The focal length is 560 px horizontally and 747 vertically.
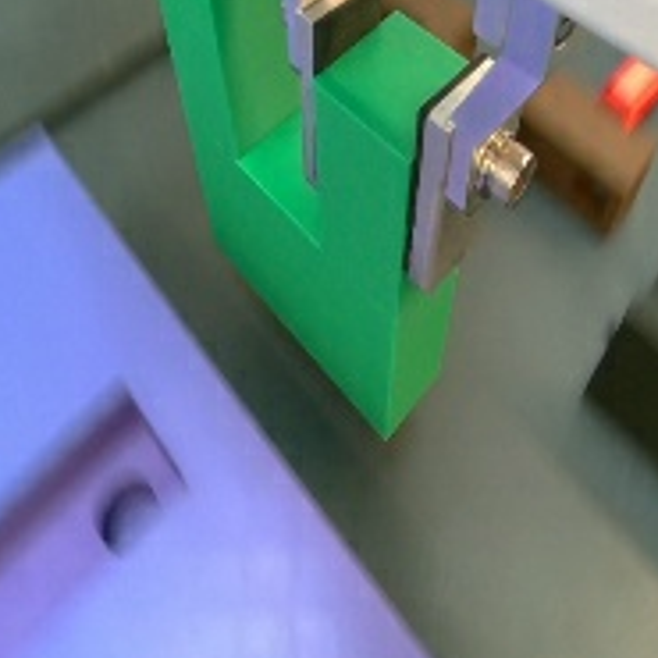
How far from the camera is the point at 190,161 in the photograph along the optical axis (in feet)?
0.978

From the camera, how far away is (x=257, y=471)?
0.165m

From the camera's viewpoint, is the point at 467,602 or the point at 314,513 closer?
the point at 314,513

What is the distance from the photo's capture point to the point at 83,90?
1.026 feet

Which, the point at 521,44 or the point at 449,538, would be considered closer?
the point at 521,44

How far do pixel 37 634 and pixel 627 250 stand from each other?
10.69 inches

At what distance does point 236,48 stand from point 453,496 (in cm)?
14.5

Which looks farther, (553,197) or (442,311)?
(553,197)

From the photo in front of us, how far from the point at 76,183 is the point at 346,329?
0.116m

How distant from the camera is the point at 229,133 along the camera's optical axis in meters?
0.185

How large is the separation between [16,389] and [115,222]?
116 millimetres

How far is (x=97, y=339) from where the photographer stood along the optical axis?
186mm

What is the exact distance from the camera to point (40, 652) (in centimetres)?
14.6

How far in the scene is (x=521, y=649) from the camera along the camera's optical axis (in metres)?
0.193

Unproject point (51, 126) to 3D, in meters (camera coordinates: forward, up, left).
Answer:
(0.308, 0.084, 0.152)

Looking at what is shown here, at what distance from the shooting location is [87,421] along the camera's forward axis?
175 millimetres

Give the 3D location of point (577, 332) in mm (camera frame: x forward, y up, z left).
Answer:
(248, -1, -113)
